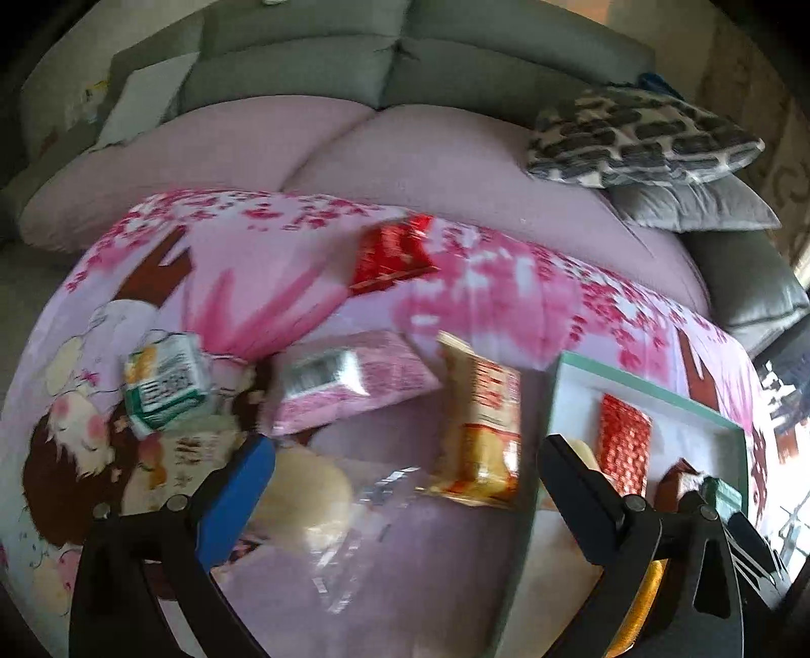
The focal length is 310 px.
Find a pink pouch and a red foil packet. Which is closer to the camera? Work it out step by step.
Pink pouch: pixel (349, 379), depth ≈ 16.4 cm
Red foil packet: pixel (392, 253), depth ≈ 22.5 cm
Comparison: 16.4 < 22.5
Answer: pink pouch
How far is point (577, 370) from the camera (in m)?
0.204
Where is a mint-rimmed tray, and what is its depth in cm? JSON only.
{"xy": [653, 387], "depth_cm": 19.4}
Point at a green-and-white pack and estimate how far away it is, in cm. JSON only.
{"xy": [167, 389], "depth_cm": 15.7}
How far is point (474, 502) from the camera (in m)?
0.146
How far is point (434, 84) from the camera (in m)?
0.589
